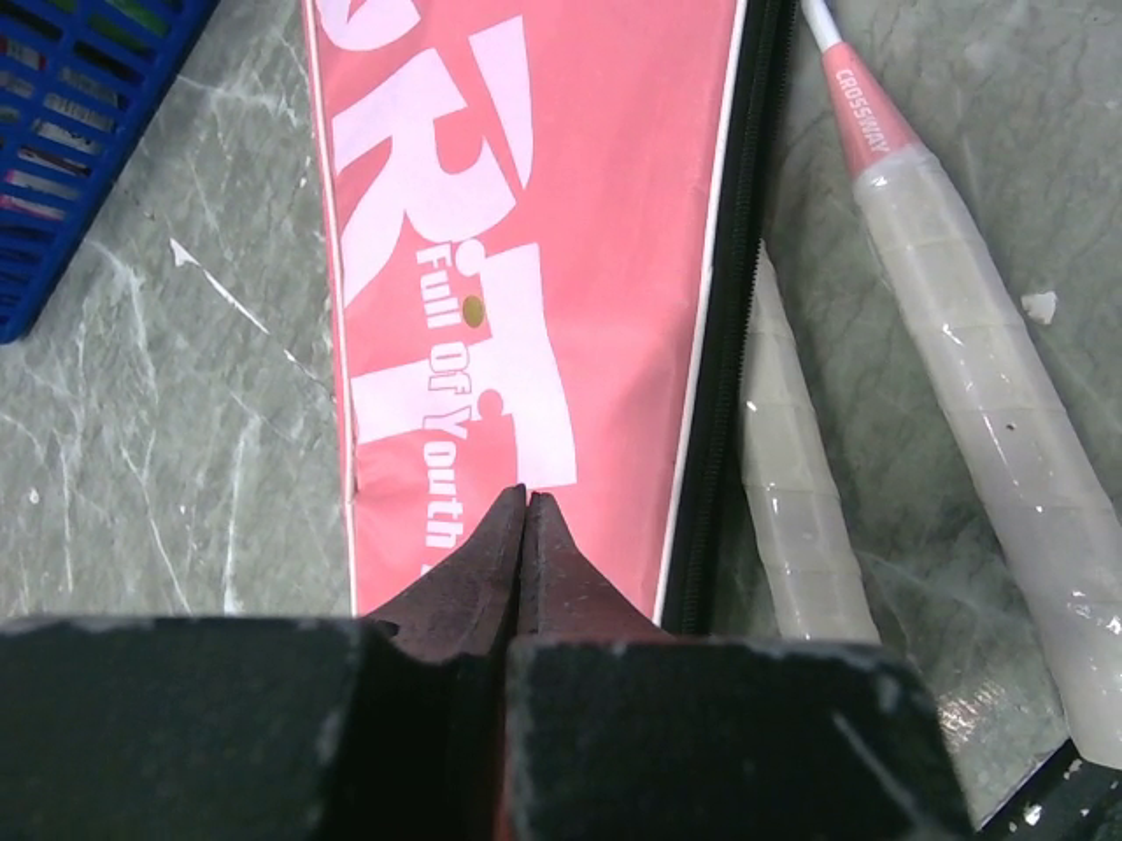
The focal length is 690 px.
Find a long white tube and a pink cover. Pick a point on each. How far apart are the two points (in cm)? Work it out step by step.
Long white tube: pixel (812, 568), depth ≈ 19.1 cm
Pink cover: pixel (519, 153), depth ≈ 23.7 cm
Offset across the image ≈ 15.9 cm
Depth offset = 23.7 - 19.1 = 4.6 cm
Total distance = √(offset across the image² + depth offset²) = √(15.9² + 4.6²) = 16.6 cm
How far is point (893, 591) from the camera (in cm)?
20.3
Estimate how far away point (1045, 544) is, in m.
0.168
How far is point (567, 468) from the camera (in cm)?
22.7
